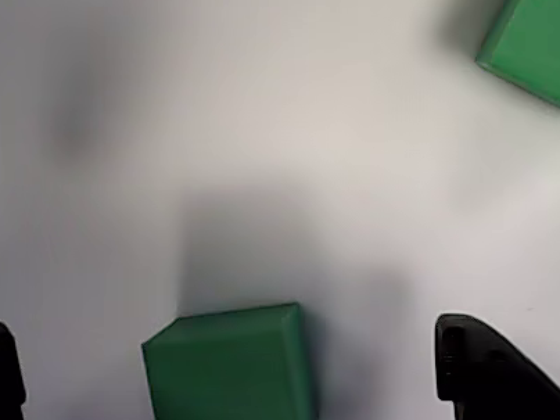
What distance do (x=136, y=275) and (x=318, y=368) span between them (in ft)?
0.122

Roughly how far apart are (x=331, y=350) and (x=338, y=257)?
0.67 inches

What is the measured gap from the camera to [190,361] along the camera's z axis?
0.108 meters

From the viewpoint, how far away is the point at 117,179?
0.136 meters

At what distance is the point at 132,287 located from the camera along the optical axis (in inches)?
5.44

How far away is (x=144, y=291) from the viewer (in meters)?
0.138

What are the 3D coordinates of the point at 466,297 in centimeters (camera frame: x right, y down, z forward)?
(3.2, 1.6, 13.0)

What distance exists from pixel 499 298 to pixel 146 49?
7.6cm

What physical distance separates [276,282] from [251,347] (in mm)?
28

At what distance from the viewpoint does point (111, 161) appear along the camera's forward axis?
0.135 m

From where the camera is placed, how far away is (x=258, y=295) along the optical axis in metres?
0.135

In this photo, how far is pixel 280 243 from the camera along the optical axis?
0.134 m

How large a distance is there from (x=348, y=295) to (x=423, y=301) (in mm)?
13

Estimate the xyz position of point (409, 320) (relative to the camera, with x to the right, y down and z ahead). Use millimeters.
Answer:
(23, 20, 133)

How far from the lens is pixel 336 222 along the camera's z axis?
13.2cm

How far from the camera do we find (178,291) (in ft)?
0.450

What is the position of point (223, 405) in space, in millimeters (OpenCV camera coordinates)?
(-9, 29, 108)

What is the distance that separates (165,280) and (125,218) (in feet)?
0.044
